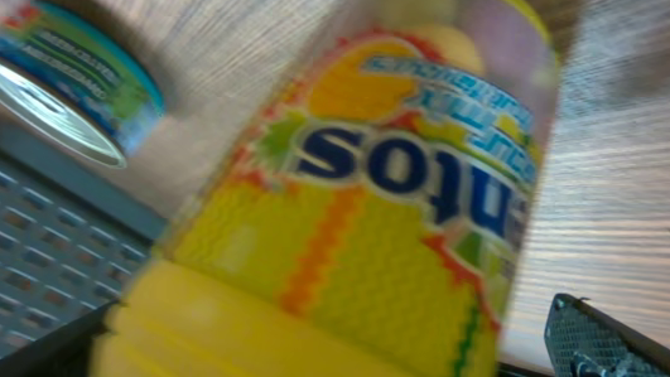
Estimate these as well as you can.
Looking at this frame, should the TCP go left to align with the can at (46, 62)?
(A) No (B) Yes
(B) Yes
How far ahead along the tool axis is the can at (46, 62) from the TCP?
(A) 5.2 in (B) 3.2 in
(B) 3.2 in
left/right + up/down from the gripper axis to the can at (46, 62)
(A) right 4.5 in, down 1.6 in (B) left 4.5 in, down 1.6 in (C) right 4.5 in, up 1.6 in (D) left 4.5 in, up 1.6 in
(D) left 4.5 in, up 1.6 in
